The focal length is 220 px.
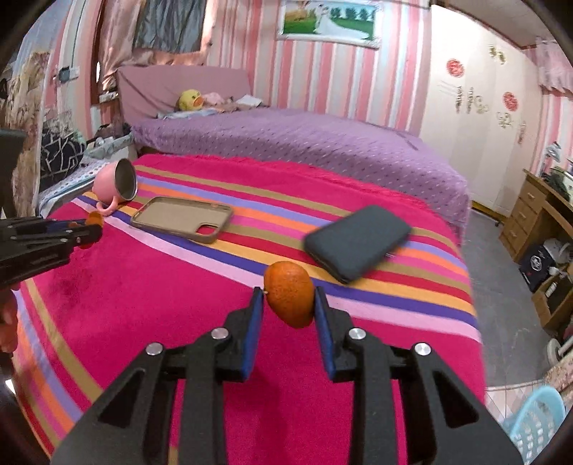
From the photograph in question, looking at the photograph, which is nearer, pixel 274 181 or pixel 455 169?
pixel 274 181

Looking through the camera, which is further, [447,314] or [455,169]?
[455,169]

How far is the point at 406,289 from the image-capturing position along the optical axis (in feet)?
0.69

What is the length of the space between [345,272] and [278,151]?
848mm

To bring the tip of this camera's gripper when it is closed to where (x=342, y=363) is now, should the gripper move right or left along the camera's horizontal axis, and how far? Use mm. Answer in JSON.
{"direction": "right", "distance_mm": 18}

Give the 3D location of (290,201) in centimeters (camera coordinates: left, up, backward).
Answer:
(-0.5, 5.1, -33.3)

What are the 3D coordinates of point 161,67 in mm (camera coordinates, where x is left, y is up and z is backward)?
(1099, 1468, -1266)

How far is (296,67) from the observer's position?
2262mm

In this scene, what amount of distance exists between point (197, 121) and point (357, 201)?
1339 millimetres

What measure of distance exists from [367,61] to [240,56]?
1.70 m

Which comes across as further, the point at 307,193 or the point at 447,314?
the point at 307,193

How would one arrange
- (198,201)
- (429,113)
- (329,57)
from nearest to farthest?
(198,201), (429,113), (329,57)

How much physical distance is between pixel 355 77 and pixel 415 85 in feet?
2.51

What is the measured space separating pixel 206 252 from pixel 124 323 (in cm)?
12.4

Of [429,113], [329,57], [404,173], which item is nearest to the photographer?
[404,173]

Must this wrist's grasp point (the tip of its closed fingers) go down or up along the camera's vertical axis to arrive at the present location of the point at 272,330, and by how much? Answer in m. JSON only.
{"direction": "down", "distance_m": 0.043}

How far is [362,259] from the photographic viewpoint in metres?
0.23

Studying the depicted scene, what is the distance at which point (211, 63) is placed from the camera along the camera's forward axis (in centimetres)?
188.1

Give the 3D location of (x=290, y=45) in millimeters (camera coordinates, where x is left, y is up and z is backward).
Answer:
(-51, 2468, -2095)

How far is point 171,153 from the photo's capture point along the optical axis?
1157mm

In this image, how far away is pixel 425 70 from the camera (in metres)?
1.51

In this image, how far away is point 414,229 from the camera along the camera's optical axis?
0.975ft

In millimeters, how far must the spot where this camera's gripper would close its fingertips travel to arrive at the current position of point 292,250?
126

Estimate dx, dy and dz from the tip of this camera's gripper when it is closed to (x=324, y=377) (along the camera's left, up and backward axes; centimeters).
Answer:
(-2.7, -7.0, -0.9)

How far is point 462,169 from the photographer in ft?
5.60

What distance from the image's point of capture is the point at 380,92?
211.4 centimetres

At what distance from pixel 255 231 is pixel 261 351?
156 mm
